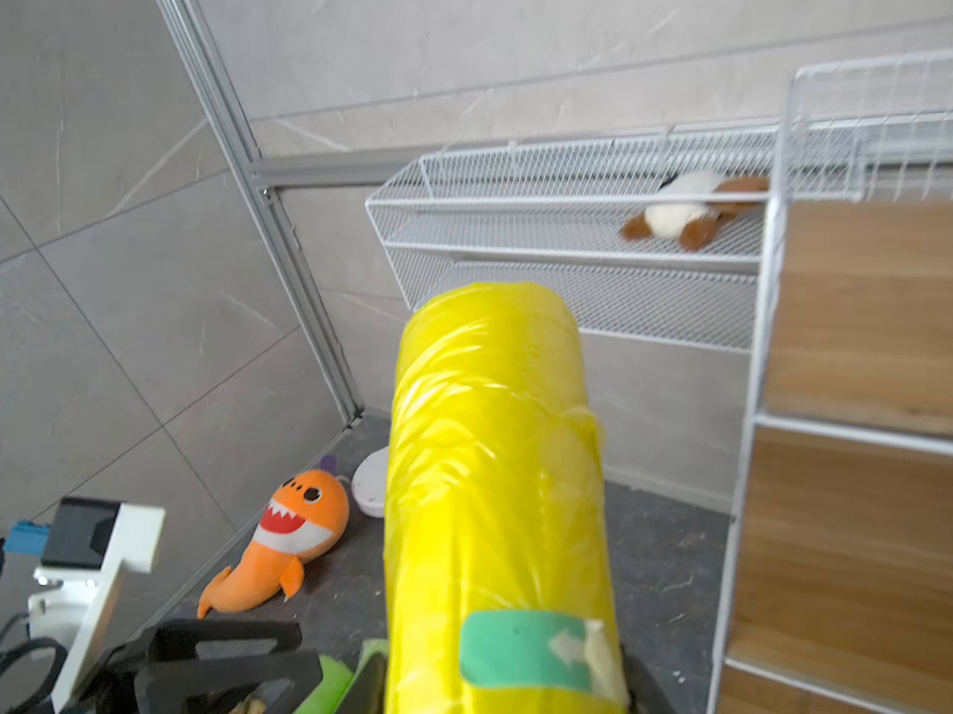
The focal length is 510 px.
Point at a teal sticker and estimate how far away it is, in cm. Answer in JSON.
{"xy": [517, 646], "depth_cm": 7.4}
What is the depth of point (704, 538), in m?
0.63
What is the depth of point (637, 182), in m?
0.47
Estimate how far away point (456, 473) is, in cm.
9.3
